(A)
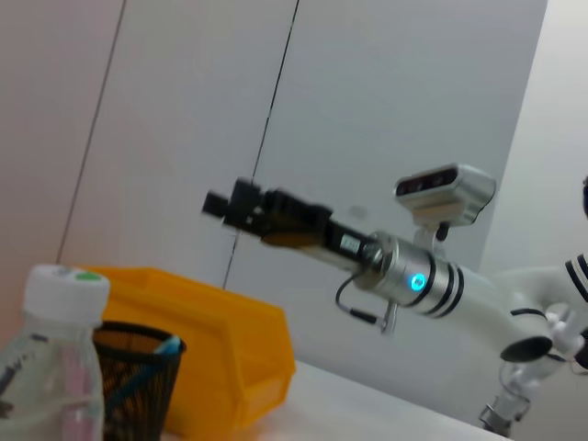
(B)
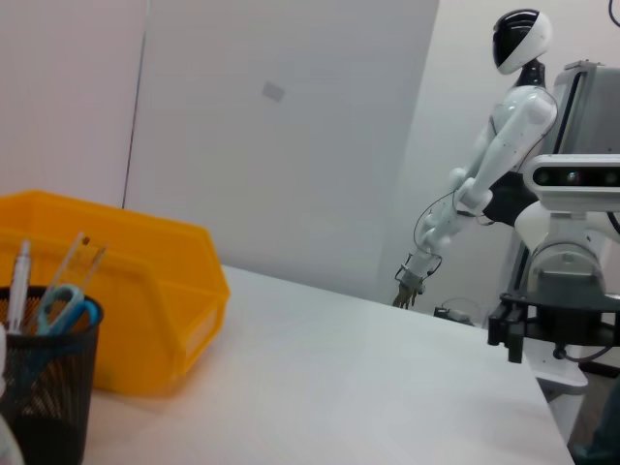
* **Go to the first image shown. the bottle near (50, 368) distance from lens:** 0.22 m
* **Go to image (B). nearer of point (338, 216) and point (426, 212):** Point (338, 216)
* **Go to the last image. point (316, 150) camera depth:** 0.85 m
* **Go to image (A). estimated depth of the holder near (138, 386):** 0.40 m
